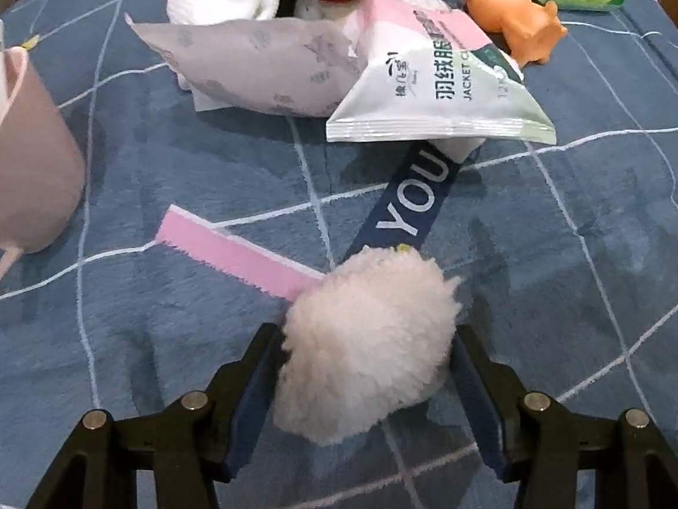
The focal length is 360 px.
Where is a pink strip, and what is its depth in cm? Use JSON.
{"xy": [232, 255], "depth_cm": 14.8}
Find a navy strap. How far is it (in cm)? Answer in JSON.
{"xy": [413, 205], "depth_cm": 16.8}
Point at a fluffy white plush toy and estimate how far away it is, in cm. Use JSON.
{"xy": [366, 357], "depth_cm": 10.5}
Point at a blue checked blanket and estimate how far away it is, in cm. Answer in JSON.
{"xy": [635, 240], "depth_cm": 17.2}
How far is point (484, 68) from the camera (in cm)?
12.8
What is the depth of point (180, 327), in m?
0.134
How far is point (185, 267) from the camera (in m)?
0.143
